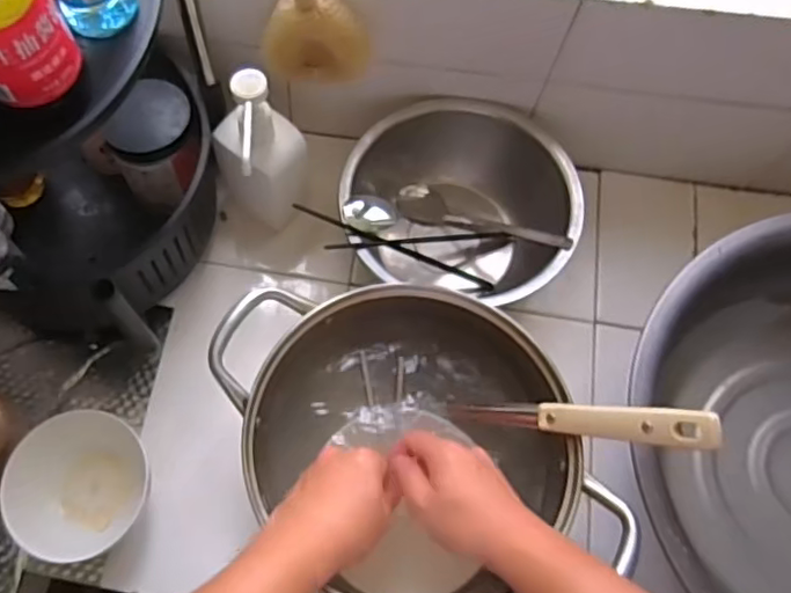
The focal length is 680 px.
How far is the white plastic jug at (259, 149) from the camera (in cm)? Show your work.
Edges: (230, 82), (301, 198)
True span: about 12.9 cm
Apparent span = sqrt((301 - 230)^2 + (198 - 82)^2) = 136 px
Distance = focal length * true span / apparent span = 680 * 12.9 / 136 = 64.5 cm
